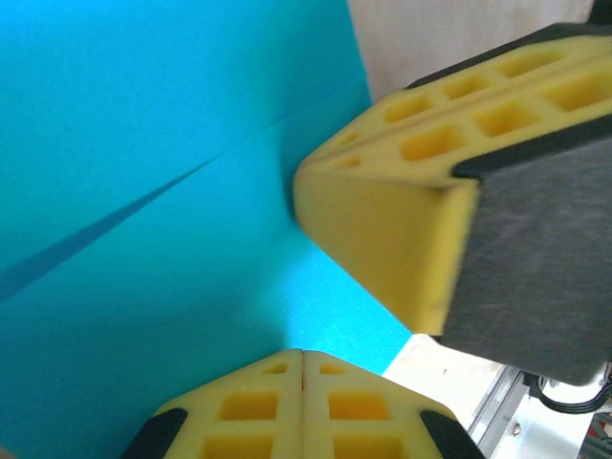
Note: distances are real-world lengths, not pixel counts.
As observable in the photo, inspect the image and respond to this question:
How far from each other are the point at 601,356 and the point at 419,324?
0.033 m

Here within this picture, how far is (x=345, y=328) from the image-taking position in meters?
0.106

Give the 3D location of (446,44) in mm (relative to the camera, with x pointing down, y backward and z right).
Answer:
(-59, -116, 46)

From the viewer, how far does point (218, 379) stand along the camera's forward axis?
76mm

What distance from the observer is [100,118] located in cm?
5.6

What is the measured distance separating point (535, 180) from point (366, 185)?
0.97 inches

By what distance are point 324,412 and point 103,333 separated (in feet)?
0.129

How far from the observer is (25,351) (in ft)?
0.181

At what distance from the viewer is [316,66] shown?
8.2cm

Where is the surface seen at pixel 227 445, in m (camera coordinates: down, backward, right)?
(0.034, -0.060, -0.012)

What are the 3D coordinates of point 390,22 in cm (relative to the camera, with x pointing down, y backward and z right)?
(-5.5, -9.7, 2.4)

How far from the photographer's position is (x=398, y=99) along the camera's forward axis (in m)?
0.087

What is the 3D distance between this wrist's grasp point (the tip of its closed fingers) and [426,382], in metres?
0.088

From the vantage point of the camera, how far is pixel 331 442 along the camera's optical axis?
0.185 ft

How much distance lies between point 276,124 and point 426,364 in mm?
124

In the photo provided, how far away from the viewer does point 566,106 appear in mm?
63

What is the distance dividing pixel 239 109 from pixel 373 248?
3.6cm

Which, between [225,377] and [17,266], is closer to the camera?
[17,266]

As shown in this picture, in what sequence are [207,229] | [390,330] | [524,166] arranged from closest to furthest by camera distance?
1. [524,166]
2. [207,229]
3. [390,330]

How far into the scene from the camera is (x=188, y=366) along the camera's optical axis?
73mm

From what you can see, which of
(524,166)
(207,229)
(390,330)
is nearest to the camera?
(524,166)

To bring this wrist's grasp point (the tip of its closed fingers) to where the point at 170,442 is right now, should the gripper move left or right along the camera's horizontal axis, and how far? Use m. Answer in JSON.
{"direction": "left", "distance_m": 0.020}

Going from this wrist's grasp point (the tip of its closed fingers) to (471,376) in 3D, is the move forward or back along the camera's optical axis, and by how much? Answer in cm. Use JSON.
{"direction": "forward", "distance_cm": 10.3}

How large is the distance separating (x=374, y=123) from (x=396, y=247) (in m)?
0.031

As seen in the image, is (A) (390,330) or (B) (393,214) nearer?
(B) (393,214)

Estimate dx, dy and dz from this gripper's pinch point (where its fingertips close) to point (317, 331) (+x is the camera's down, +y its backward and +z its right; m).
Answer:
(-0.009, -0.005, 0.004)
